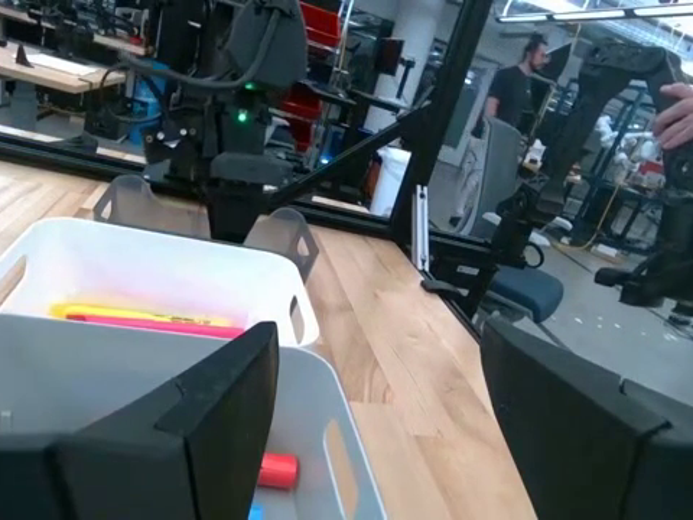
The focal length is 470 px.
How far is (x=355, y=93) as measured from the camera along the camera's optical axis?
3.597 metres

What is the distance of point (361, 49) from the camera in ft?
11.823

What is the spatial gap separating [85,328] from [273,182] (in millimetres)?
190

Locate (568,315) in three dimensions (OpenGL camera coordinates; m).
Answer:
(1.564, -0.394, -3.297)

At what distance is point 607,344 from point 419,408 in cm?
313.1

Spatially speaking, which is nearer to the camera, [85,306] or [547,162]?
[85,306]

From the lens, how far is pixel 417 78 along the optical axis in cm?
417.7

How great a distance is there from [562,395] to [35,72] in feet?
6.868

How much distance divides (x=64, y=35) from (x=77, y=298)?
3.944m

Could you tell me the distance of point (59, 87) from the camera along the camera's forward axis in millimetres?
1669

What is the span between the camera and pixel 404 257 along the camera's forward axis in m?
0.759

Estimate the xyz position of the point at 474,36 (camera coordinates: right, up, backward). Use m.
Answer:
(0.191, 0.333, -0.701)

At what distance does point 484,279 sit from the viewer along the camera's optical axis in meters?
0.892

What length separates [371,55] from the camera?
3601 mm

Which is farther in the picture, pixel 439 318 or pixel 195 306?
pixel 439 318

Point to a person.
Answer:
(533,65)

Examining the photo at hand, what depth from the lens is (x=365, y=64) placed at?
3.635m

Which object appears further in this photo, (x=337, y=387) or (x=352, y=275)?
(x=352, y=275)
